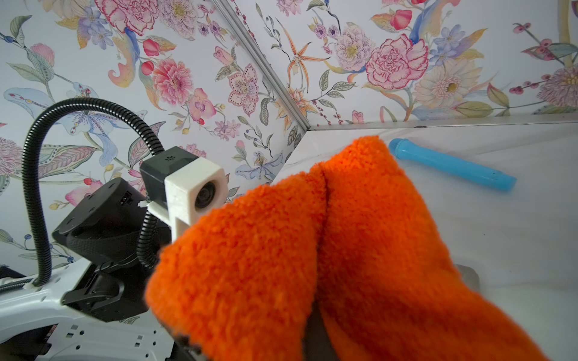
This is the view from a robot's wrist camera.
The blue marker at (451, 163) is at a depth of 40.9 cm.
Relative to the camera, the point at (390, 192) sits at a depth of 8.0 cm.
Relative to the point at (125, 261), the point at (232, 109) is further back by 60.2 cm.
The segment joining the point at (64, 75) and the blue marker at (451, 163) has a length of 93.2 cm.
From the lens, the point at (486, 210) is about 35.4 cm away.
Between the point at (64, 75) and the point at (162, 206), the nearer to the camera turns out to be the point at (162, 206).
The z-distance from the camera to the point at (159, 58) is 62.4 cm.
